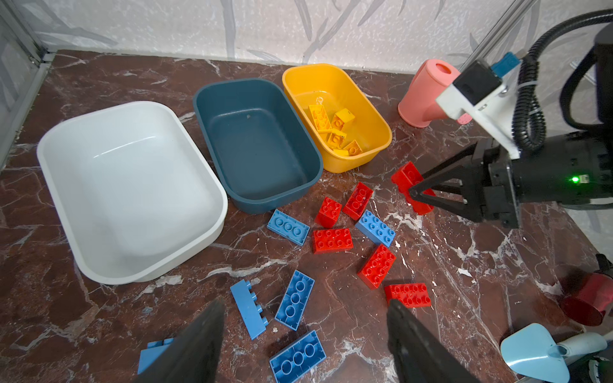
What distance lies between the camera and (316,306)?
1.027ft

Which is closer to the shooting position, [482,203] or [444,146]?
[482,203]

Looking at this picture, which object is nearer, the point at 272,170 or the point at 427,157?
the point at 272,170

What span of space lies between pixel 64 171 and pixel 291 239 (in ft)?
1.048

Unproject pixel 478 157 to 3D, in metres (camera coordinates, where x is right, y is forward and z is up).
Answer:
(0.175, 0.215, 0.032)

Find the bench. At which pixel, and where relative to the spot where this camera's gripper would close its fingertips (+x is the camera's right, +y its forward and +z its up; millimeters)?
[99, 315], offset (-246, 163, -89)

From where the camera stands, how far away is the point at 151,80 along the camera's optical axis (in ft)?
1.466

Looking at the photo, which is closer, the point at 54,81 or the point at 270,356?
the point at 270,356

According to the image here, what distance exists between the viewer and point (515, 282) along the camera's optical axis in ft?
1.330

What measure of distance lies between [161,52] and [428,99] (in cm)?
64.6

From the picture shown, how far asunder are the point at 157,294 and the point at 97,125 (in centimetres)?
24.9

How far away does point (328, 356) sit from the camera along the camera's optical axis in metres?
0.287

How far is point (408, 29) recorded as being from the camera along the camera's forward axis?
0.625 m

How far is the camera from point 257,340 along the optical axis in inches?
10.96

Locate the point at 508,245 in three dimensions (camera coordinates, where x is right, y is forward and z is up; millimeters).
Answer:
(425, 446, -106)

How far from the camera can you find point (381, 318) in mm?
325

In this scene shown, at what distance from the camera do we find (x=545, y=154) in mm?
189

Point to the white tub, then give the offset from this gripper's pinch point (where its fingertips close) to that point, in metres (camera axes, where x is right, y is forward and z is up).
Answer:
(53, 146), offset (-0.330, 0.187, 0.106)

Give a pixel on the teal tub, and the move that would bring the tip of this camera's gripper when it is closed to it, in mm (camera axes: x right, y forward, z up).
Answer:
(212, 96), offset (-170, 303, 215)

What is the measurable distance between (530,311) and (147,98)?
31.94 inches

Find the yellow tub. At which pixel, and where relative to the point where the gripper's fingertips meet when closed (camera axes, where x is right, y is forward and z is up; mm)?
[382, 132], offset (161, 354, 164)
